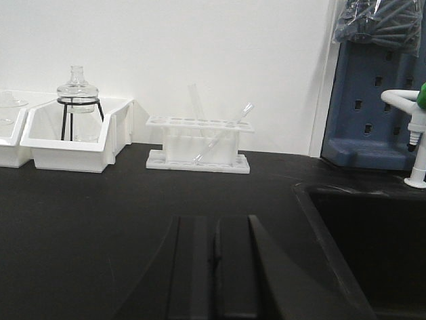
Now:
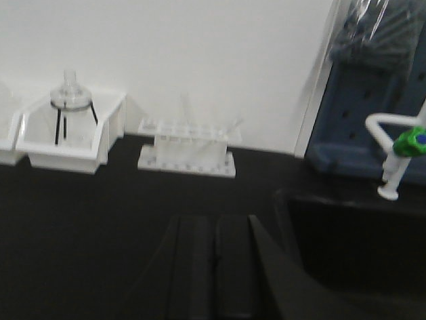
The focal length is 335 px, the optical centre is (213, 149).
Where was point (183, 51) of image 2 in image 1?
[189, 52]
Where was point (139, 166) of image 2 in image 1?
[148, 165]
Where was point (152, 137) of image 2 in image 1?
[161, 142]
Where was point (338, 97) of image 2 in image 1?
[349, 87]
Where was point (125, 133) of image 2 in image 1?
[133, 141]
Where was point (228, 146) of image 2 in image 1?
[239, 150]
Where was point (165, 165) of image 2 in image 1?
[175, 164]
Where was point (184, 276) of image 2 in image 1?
on the gripper
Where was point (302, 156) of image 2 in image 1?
[318, 156]
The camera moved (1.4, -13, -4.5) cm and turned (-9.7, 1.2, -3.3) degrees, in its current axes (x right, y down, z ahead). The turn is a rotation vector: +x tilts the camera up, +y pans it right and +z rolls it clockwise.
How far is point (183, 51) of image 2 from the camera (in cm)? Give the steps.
Match in image 1: (189, 52)
Lens distortion: small
With the camera's turn undone = (189, 52) rotated by (9.7, -1.2, 3.3) degrees = (188, -15)
Disparity in y = -15 - 51 = -66 px
Pixels from centre = -15 - 149 = -164 px
Depth = (focal length · move down - pixels from centre · move ahead) / disparity = (335 · (-13) - (-164) · (-4.5)) / (-66) = (-4355 - 738) / (-66) = -5093 / (-66) = 77.2 cm
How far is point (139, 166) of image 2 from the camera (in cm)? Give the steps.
Match in image 1: (148, 165)
Lens distortion: small
With the camera's turn undone = (148, 165) rotated by (9.7, -1.2, 3.3) degrees = (141, 104)
Disparity in y = 104 - 166 = -62 px
Pixels from centre = 104 - 149 = -45 px
Depth = (focal length · move down - pixels from centre · move ahead) / disparity = (335 · (-13) - (-45) · (-4.5)) / (-62) = (-4355 - 202.5) / (-62) = -4557.5 / (-62) = 73.5 cm
